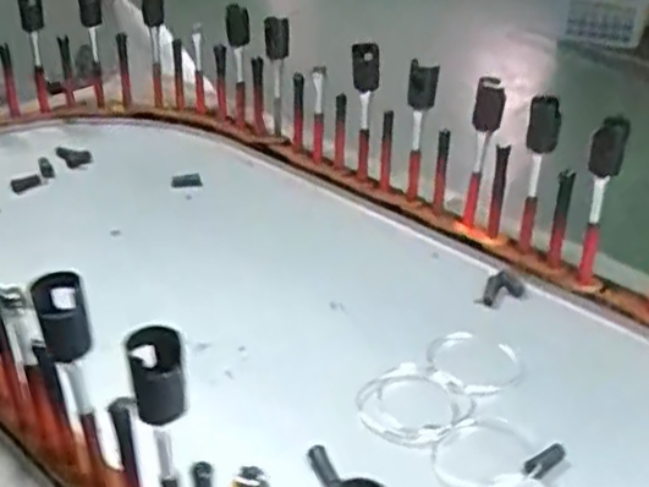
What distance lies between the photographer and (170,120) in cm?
154.5

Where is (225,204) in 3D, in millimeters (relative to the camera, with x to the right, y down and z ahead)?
(-166, -65, 1449)

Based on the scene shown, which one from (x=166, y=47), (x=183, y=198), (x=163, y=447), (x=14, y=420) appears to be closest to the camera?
(x=163, y=447)

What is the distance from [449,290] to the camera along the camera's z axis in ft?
3.79

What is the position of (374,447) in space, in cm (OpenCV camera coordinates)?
(5.4, 22.0, 93.0)

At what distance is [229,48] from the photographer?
1.46 metres

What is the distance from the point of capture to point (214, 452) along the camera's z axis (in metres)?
1.01

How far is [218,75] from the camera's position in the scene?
60.55 inches

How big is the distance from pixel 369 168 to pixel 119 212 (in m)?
0.42

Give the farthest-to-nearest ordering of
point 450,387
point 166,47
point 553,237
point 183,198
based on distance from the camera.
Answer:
1. point 166,47
2. point 183,198
3. point 553,237
4. point 450,387

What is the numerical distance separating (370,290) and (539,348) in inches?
9.86

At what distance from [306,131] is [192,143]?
0.676 ft

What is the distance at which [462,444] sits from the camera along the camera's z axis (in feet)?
2.98

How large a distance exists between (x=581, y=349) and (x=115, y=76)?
1027 mm

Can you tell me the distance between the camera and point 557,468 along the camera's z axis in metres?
0.87

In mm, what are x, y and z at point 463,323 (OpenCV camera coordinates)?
(176, 101, 1088)

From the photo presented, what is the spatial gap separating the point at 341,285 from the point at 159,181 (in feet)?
1.33

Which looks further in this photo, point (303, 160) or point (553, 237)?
point (303, 160)

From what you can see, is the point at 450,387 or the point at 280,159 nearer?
the point at 450,387

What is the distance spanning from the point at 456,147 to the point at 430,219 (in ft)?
0.39

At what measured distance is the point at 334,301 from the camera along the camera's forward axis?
3.837 ft

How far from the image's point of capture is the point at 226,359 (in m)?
1.05
